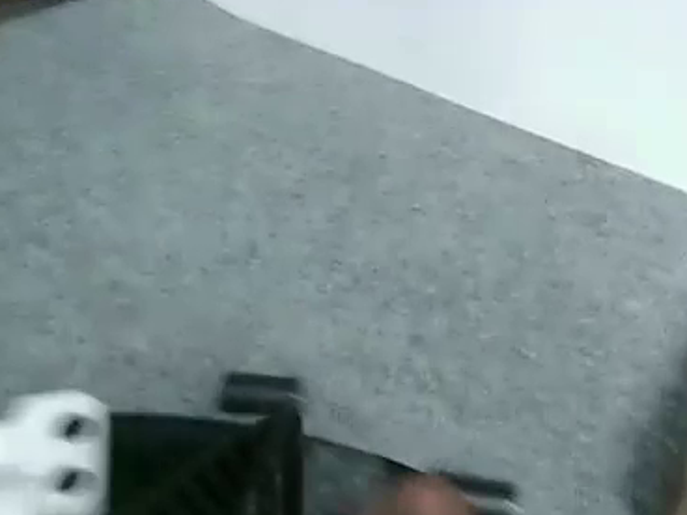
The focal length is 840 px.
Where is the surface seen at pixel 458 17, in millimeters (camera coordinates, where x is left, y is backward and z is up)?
(-75, -556, 157)

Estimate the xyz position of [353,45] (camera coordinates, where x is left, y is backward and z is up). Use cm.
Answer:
(-0.8, -62.7, 15.7)

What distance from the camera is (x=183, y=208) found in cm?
46.7

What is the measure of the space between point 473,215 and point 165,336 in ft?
0.599

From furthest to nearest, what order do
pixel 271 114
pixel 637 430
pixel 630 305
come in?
pixel 271 114, pixel 630 305, pixel 637 430

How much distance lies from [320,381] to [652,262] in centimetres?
19.2

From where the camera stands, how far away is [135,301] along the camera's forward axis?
0.404 metres

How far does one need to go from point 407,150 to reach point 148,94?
0.594ft

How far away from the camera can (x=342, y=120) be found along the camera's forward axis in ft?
1.783

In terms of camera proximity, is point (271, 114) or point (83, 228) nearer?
point (83, 228)

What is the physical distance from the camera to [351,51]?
63.1 centimetres

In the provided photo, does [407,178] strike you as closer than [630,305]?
No

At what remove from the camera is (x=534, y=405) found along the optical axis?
35.8cm

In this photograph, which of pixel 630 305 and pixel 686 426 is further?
pixel 630 305

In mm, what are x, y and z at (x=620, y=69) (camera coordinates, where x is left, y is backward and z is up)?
(-164, -499, 111)

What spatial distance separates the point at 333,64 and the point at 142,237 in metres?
0.228

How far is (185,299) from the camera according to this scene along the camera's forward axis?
1.330ft

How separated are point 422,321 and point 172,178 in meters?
0.181

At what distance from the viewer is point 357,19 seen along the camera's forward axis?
2.014 ft

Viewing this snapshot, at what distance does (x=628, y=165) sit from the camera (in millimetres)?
524

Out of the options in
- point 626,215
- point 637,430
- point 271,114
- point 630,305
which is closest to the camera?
point 637,430

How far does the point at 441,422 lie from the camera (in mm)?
349

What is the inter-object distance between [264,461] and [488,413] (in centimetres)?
25.9
